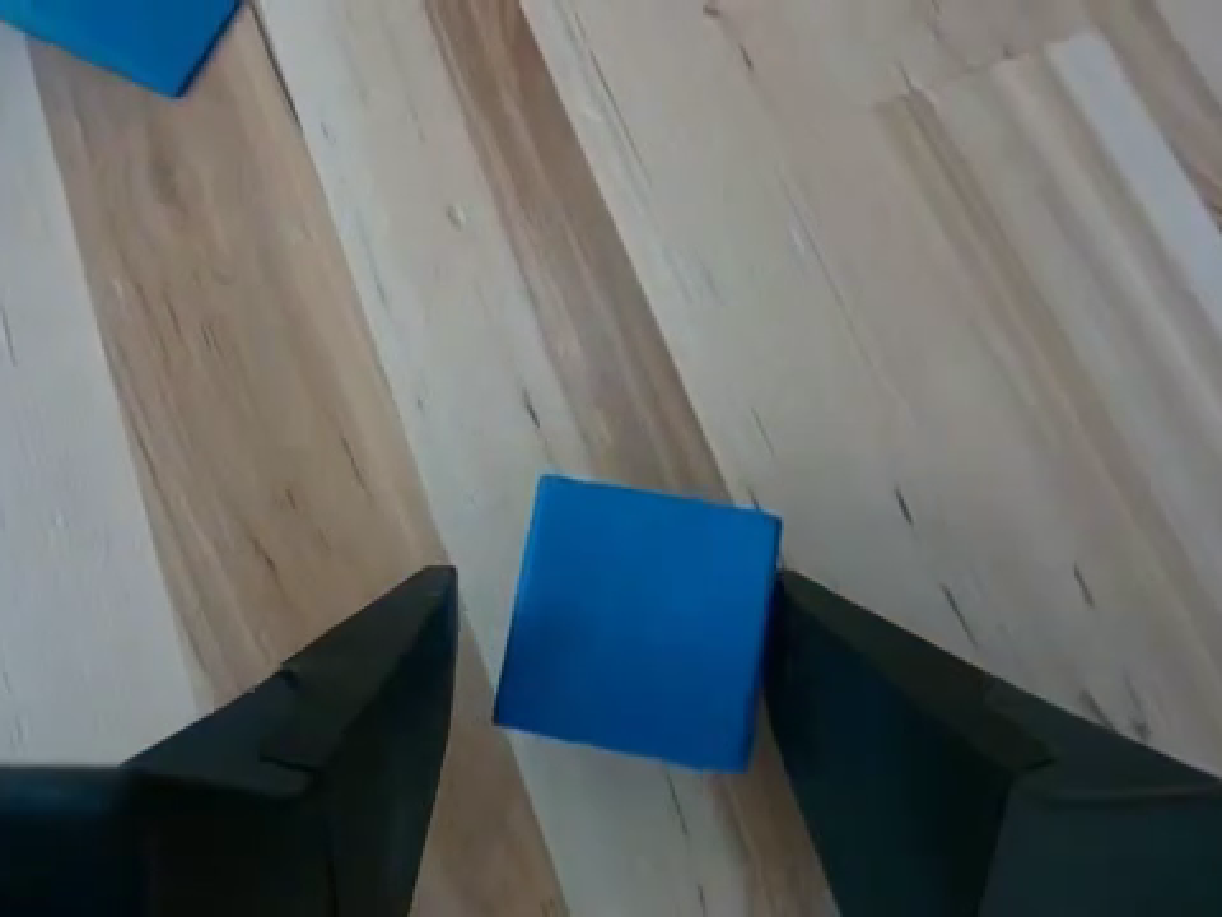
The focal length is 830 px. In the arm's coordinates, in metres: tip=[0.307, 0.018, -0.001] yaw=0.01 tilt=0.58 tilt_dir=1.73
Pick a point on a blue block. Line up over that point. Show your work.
Blue block: at (650, 564)
Going straight down, the gripper lands at: (621, 610)
Error right in the picture ~ 0.004 m
Error up in the picture ~ 0.005 m
Picture right, in the arm's axes = (cos(yaw), sin(yaw)) = (cos(0.01), sin(0.01)) = (1.000, 0.010)
Picture up, in the arm's axes = (-sin(yaw), cos(yaw)) = (-0.010, 1.000)
Move = error right * picture right + error up * picture up = 0.004 * (1.000, 0.010) + 0.005 * (-0.010, 1.000) = (0.004, 0.005) m
New position = tip + move = (0.307, 0.018) + (0.004, 0.005) = (0.311, 0.023) m
Length of the move = sqrt(0.004**2 + 0.005**2) = 0.006 m
Already lined up (within 0.02 m)? 0.006 < 0.02, so yes
